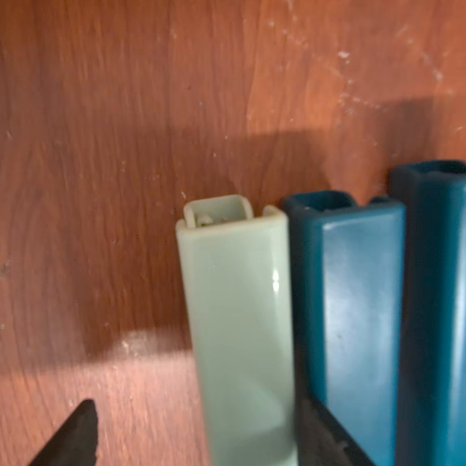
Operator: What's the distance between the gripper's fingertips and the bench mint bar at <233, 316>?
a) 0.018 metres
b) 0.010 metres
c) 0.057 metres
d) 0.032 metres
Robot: d
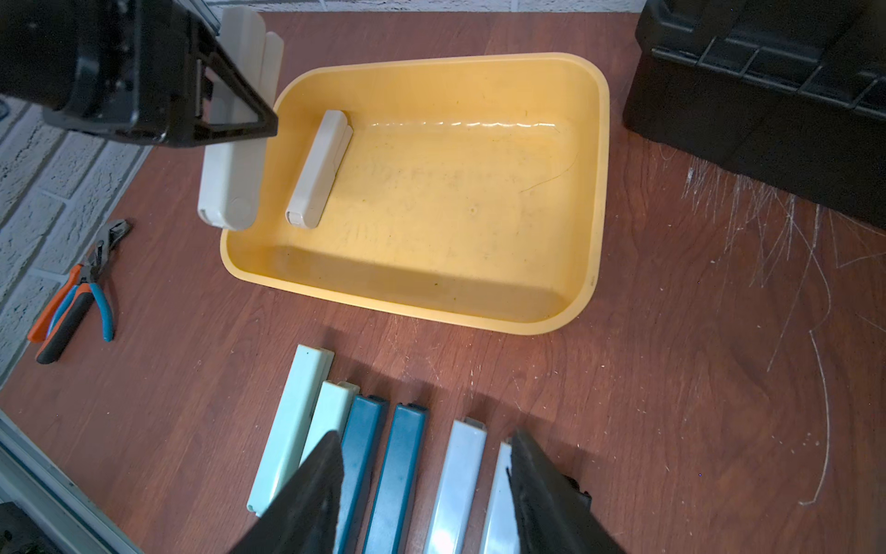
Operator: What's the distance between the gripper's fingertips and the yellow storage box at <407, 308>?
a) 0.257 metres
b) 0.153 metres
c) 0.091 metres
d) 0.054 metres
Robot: b
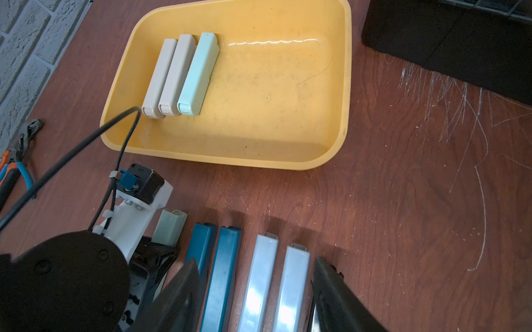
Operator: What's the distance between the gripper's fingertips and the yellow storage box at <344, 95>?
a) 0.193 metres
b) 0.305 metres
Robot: a
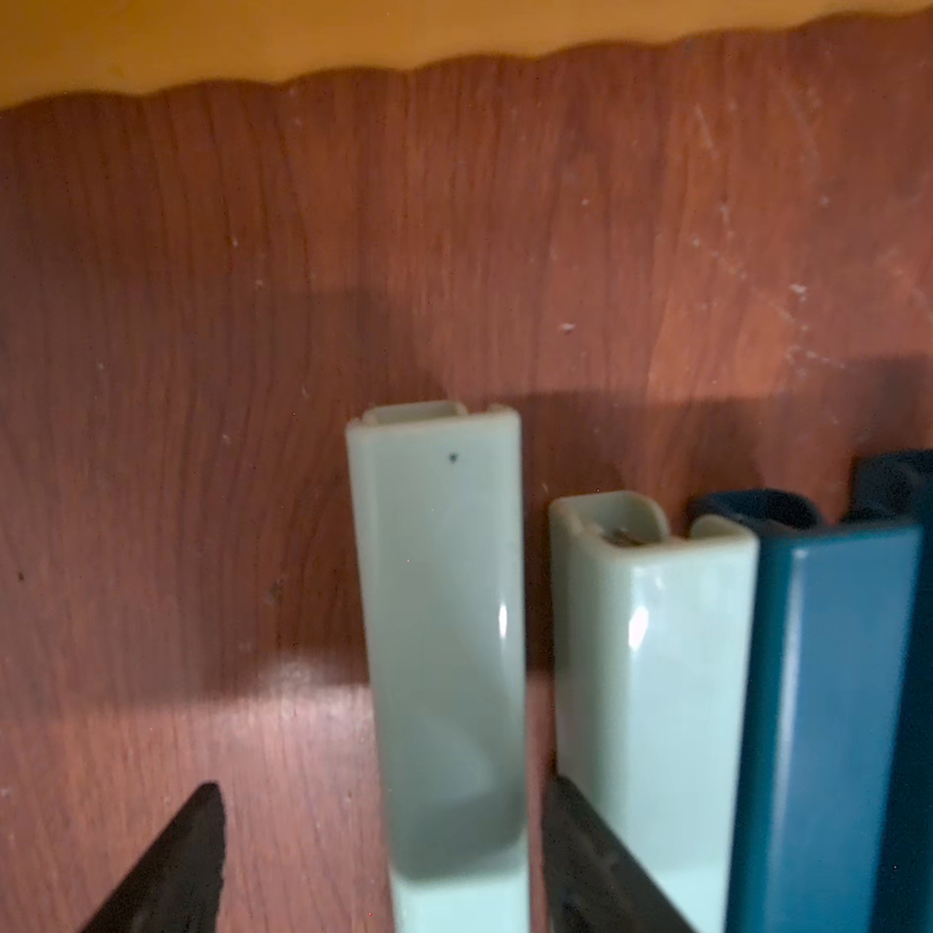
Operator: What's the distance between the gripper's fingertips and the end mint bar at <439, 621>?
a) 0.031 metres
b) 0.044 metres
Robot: a
